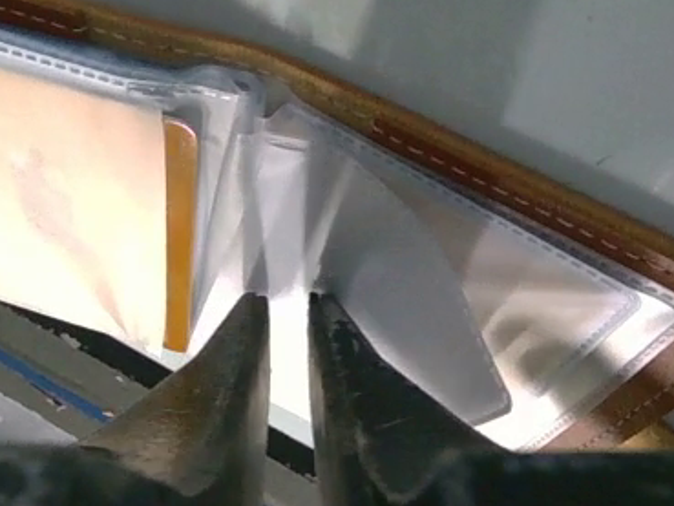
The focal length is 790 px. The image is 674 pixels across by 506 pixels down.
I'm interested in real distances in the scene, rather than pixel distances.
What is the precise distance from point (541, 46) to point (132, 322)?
0.110m

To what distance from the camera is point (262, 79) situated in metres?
0.108

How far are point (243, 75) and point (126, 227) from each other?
4.3 centimetres

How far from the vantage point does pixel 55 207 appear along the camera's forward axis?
0.139 metres

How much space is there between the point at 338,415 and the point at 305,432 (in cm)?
13.3

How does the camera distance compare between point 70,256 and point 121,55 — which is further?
point 70,256

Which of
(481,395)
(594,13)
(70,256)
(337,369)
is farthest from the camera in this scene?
(70,256)

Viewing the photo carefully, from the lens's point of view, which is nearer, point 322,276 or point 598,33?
point 598,33

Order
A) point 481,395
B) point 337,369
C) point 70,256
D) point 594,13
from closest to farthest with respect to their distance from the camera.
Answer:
point 594,13 < point 337,369 < point 481,395 < point 70,256

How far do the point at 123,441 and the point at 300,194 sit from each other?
0.165 feet

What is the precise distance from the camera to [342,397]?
0.312 feet

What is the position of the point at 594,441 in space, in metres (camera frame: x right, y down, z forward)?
(0.042, 0.031, 0.134)

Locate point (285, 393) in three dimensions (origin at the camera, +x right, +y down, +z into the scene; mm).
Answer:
(-13, 34, 195)

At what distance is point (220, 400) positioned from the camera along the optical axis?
3.62 inches

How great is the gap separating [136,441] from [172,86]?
51mm

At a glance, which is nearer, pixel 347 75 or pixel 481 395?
pixel 347 75

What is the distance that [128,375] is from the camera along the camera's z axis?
25.6cm

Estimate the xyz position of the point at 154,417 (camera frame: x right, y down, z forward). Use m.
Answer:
(-0.020, 0.018, 0.087)

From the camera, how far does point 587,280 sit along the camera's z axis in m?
0.107

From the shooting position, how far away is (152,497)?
0.133 ft

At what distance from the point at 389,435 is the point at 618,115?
0.044m

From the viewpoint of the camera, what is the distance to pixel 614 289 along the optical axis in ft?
0.350

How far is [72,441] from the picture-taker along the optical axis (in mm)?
364
